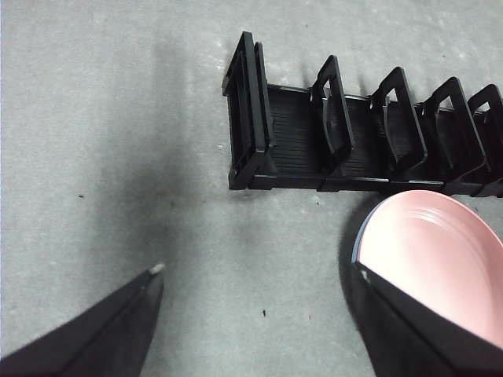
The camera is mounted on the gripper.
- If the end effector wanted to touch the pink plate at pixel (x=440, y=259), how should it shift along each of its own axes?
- right by 0.189 metres; down by 0.128 metres; forward by 0.218 metres
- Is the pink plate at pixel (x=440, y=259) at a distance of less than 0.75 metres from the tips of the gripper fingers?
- yes
